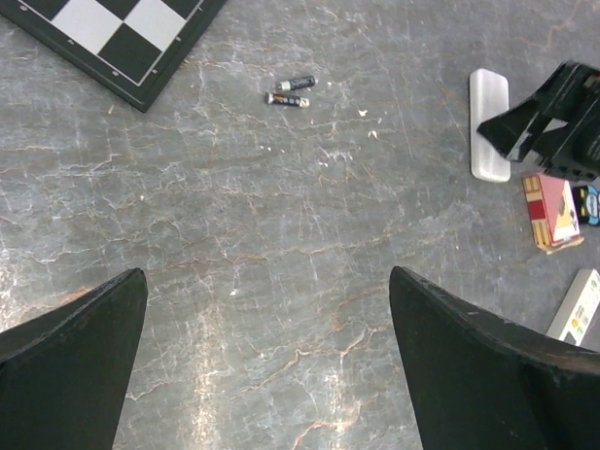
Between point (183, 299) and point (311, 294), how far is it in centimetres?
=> Approx. 11.8 centimetres.
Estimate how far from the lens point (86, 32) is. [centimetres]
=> Approx. 29.3 centimetres.
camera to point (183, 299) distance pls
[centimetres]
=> Approx. 32.8 centimetres.
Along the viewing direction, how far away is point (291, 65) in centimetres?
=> Approx. 40.1 centimetres.
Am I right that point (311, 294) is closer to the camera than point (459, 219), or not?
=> Yes.
